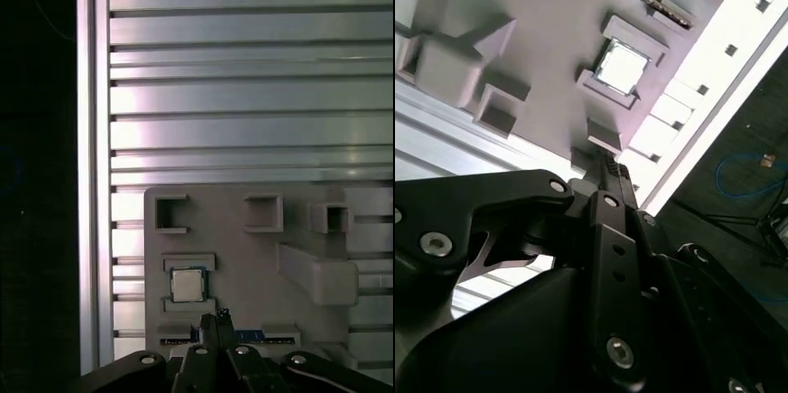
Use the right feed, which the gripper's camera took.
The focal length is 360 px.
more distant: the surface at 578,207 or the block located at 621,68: the block located at 621,68
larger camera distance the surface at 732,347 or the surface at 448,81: the surface at 448,81
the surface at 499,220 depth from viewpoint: 10.0 cm
